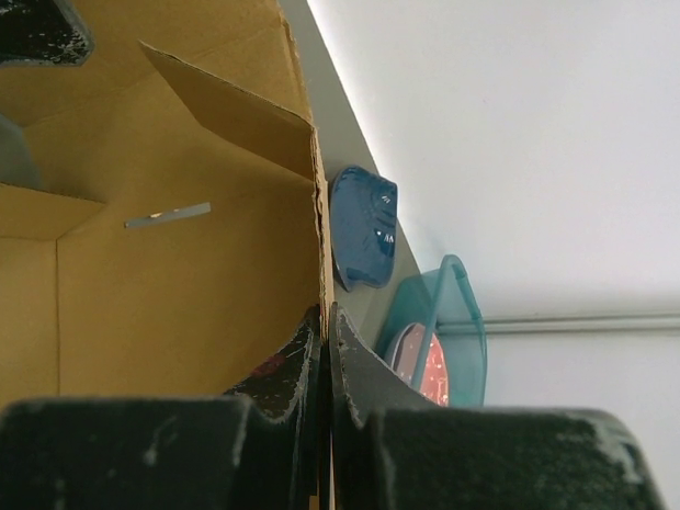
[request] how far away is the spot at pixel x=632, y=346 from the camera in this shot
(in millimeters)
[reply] The spot at pixel x=632, y=346 sits about 669 millimeters away.
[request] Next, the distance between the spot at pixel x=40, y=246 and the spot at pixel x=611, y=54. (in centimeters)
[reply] Close to 57.0 centimeters.
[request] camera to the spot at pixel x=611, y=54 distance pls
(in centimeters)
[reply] Somewhere near 47.7 centimeters.
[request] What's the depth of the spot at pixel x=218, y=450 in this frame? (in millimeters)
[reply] Close to 31 millimeters.
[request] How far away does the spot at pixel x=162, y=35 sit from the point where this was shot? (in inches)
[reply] The spot at pixel x=162, y=35 sits about 7.0 inches away.
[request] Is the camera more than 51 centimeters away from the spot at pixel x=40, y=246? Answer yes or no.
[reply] No.
